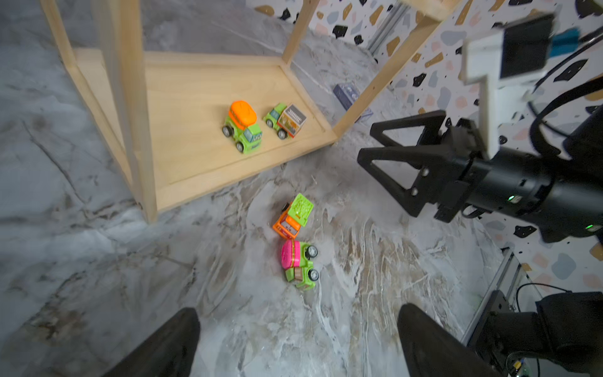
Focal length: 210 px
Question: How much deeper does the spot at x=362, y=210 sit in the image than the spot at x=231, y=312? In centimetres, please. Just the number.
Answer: 15.3

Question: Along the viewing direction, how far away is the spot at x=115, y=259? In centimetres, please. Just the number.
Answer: 17.7

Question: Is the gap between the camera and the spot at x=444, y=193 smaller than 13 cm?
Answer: No.

